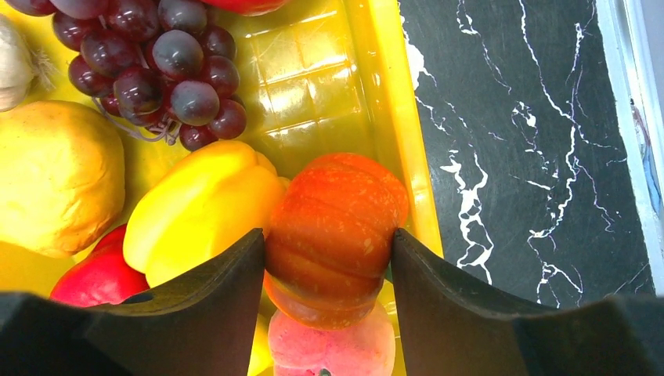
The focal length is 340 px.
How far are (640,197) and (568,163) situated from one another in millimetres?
60

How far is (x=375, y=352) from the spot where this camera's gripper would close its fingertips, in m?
0.075

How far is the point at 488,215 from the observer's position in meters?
0.233

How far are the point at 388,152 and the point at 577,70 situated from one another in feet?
0.449

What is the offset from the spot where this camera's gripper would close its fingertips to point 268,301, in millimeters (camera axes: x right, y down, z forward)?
(-43, 58, 86)

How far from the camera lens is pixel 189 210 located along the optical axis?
0.152 metres

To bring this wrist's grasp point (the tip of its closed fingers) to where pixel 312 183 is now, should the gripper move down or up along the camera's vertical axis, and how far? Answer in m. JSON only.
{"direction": "up", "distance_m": 0.022}

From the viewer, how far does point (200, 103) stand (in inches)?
5.77

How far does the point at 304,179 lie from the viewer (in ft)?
0.464

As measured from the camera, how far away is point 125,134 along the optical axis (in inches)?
7.95

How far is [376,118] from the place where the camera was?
0.640 ft

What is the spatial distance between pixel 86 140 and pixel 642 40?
321 millimetres

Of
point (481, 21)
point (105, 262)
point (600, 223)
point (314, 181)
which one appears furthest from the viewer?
point (600, 223)

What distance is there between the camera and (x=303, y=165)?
8.50 inches

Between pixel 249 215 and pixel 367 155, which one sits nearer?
pixel 249 215

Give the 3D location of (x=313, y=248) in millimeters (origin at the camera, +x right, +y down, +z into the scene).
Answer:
(-7, 21, 128)

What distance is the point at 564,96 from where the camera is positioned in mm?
213

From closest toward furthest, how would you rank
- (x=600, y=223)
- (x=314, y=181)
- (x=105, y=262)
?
(x=314, y=181) < (x=105, y=262) < (x=600, y=223)

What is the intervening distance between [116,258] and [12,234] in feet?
0.176

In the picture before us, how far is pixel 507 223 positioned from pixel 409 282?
156 millimetres

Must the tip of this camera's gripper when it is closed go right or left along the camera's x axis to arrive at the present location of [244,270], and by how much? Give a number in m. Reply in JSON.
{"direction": "left", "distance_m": 0.026}

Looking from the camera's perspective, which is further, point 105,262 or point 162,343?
point 105,262

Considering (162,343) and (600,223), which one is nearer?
(162,343)

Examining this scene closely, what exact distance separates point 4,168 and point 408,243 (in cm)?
18.6

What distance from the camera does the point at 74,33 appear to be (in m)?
0.148

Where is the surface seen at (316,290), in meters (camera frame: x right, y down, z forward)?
(-0.006, 0.038, 0.130)

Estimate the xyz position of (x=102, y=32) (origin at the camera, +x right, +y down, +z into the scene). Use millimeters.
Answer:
(-99, -69, 145)
